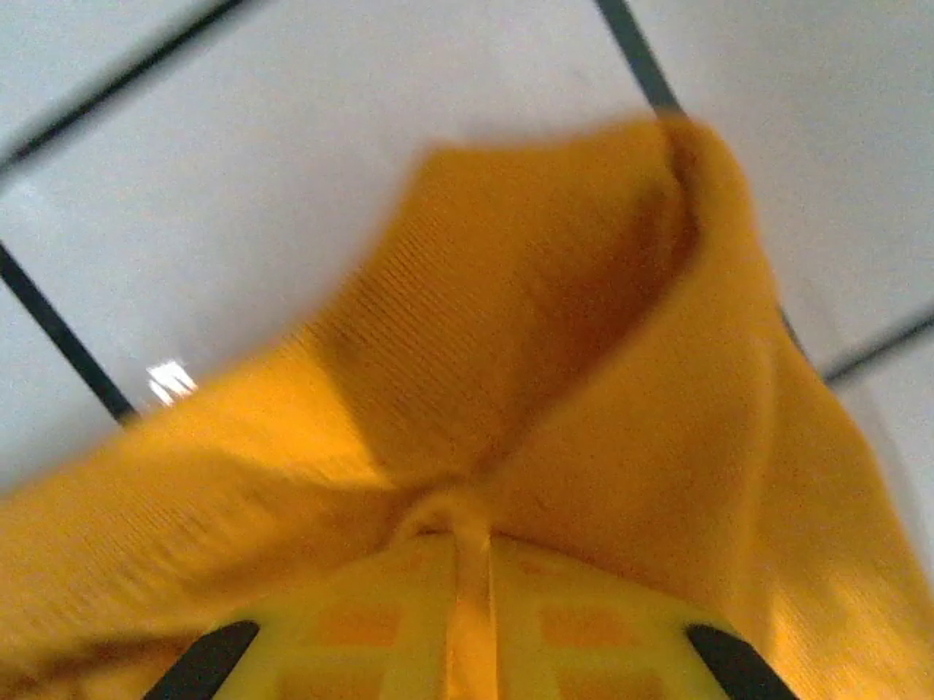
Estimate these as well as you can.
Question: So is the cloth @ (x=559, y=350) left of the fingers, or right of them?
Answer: right

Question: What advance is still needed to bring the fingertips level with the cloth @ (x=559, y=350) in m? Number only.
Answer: 0.019

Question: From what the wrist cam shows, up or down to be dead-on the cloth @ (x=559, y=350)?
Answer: up

